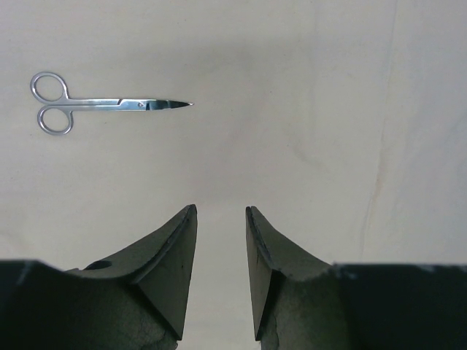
claw tip to the instrument distance: 0.189m
